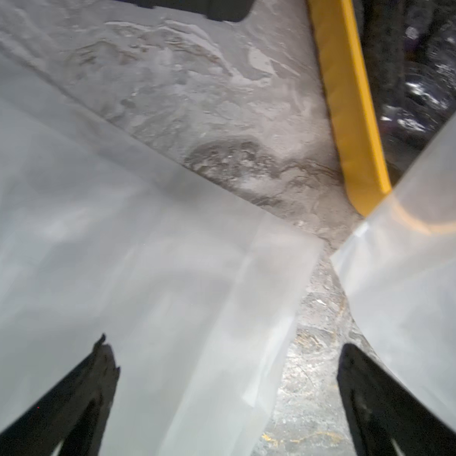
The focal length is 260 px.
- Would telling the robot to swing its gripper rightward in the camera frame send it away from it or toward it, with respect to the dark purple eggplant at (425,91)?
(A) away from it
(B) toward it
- (B) toward it
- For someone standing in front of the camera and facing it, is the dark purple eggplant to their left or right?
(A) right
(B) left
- (B) left
